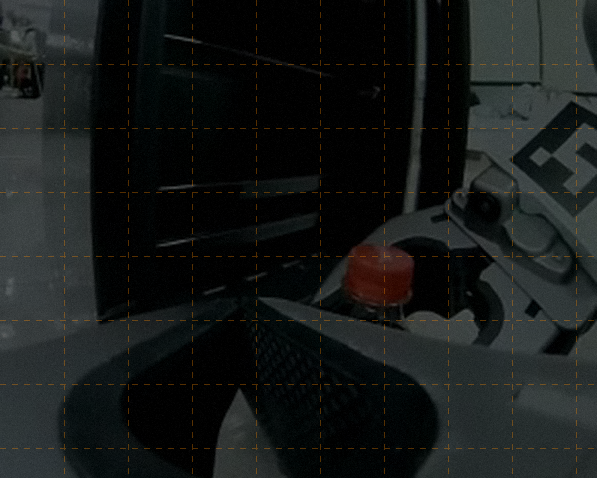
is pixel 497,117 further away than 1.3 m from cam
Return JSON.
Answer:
{"value": true}
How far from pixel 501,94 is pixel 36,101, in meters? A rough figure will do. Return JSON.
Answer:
{"value_m": 4.4}
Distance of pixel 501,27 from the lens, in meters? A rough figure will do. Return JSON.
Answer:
{"value_m": 2.4}
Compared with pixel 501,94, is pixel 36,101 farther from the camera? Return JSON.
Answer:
{"value": false}
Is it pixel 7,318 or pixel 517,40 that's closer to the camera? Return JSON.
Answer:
{"value": "pixel 7,318"}
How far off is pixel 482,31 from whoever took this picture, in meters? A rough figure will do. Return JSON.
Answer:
{"value_m": 2.6}
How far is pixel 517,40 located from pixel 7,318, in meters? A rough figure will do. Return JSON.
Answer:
{"value_m": 3.8}
